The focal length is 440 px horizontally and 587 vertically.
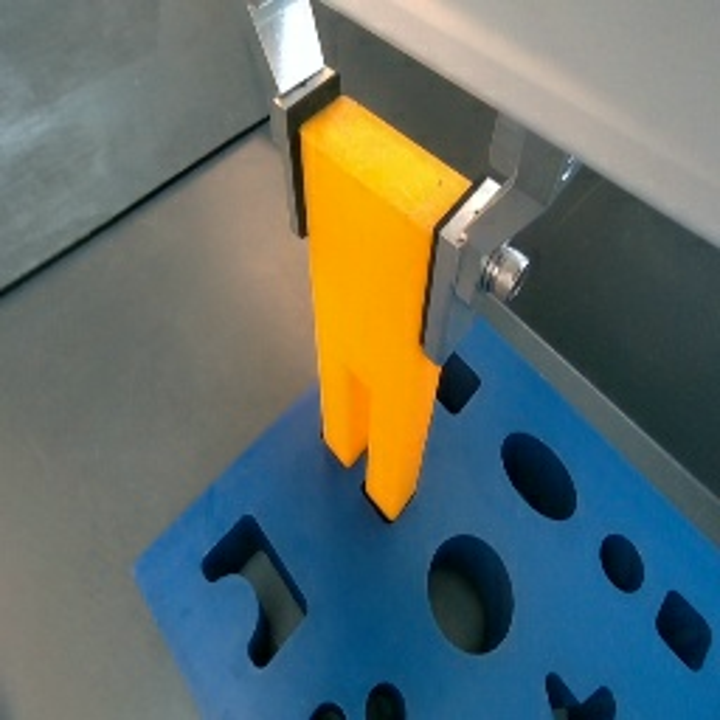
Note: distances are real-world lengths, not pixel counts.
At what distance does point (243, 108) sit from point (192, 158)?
0.227 ft

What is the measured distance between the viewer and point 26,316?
0.336 m

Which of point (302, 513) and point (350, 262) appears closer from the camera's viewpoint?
point (350, 262)

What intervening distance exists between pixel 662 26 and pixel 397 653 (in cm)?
20.0

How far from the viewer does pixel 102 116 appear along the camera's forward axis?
0.380 metres

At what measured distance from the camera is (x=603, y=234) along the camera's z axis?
29.2cm

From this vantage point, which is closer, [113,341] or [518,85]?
[518,85]

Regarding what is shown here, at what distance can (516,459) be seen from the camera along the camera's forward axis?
0.271m

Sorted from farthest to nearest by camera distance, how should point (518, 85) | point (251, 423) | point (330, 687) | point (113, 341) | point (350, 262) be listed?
point (113, 341) → point (251, 423) → point (330, 687) → point (350, 262) → point (518, 85)

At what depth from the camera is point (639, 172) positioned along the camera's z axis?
6.6 centimetres

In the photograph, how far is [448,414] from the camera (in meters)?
0.257

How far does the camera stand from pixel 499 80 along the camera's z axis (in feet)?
0.245

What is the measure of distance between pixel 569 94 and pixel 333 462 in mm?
195

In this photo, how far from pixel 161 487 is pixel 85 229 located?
20.0cm

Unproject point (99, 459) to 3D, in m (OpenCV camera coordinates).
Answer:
(-0.167, 0.050, 0.289)

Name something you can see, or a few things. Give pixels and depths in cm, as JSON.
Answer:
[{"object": "block", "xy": [367, 338], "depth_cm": 15.8}, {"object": "blue board", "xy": [352, 563], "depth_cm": 21.9}]

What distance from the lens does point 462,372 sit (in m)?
0.282

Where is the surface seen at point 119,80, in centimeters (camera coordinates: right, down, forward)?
(-20.7, -18.7, 38.7)
